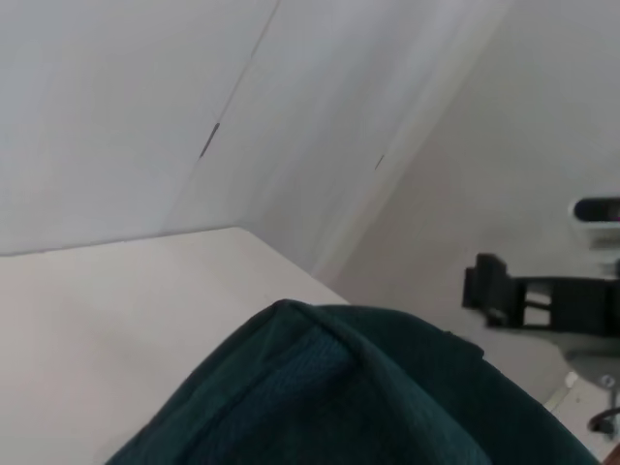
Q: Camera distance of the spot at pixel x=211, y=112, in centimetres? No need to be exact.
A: About 60 cm from the camera.
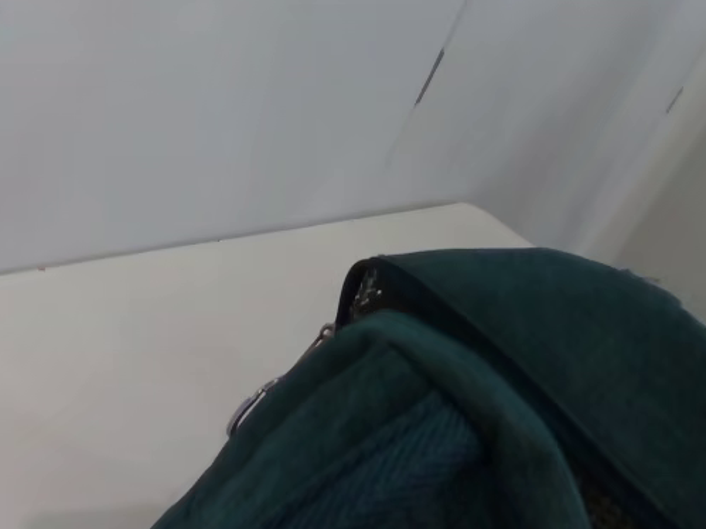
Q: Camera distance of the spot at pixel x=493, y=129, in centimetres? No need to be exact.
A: About 81 cm from the camera.
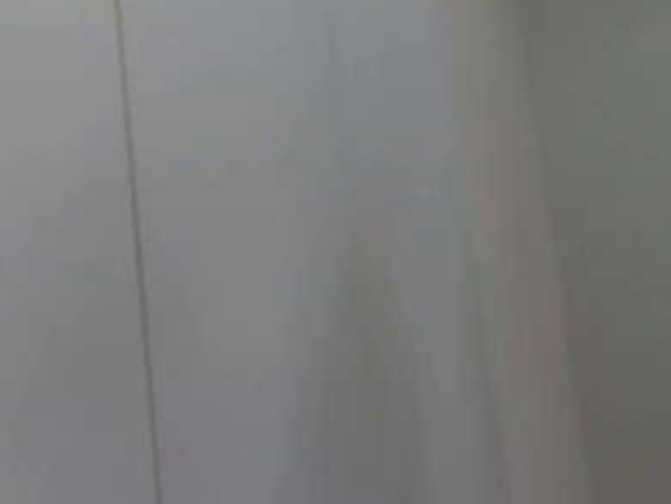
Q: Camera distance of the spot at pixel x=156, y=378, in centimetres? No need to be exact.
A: About 73 cm from the camera.
